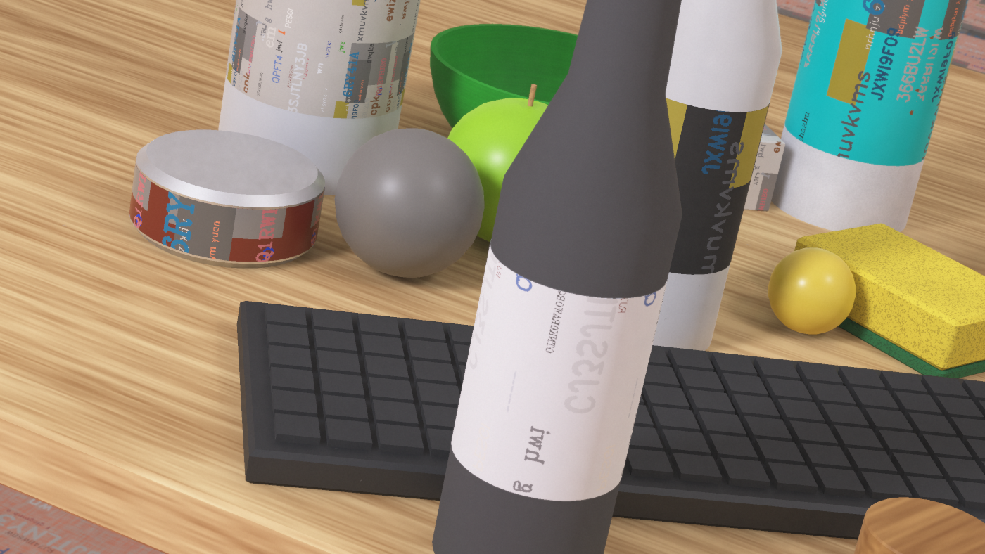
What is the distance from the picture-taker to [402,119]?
3.819 ft

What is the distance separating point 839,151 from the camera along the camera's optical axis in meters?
1.11

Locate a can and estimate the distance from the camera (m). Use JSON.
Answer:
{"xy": [226, 198], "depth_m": 0.927}

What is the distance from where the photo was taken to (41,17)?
1212mm

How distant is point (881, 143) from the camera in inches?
43.56

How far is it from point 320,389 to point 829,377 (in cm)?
22.7

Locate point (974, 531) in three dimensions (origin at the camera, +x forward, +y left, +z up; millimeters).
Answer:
(772, -173, -91)

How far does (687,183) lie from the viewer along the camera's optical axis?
90.7cm

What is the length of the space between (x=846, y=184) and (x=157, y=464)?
0.47 metres

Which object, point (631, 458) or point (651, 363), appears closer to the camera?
point (631, 458)

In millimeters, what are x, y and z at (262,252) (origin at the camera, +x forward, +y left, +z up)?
(941, 101, 11)

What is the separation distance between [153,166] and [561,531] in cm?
30.8

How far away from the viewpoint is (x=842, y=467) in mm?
834

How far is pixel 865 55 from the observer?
42.94 inches

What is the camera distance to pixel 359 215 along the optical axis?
936 mm

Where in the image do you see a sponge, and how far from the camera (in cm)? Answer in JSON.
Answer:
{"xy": [911, 300], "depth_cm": 97.2}

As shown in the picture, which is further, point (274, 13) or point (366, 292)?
point (274, 13)

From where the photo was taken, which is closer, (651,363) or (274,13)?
(651,363)

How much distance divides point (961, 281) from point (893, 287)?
0.04 m
